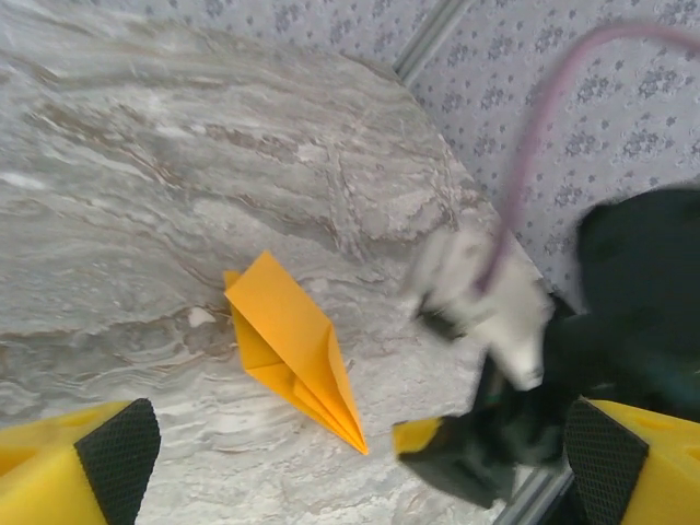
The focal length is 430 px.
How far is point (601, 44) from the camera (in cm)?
66.5
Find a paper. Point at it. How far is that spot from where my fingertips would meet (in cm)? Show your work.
Where the fingertips would meet: pixel (361, 424), depth ≈ 9.3 cm
Paper: pixel (288, 343), depth ≈ 36.2 cm
Ahead = object depth - fingertip depth = 36.2 - 9.3 = 26.9 cm
Right of the fingertips ≈ -5.8 cm
Down from the fingertips ≈ 3.3 cm
Total distance = sqrt(ahead^2 + right^2 + down^2) = sqrt(26.9^2 + (-5.8)^2 + 3.3^2) = 27.7 cm
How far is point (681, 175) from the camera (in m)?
0.621
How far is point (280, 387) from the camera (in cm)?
36.7
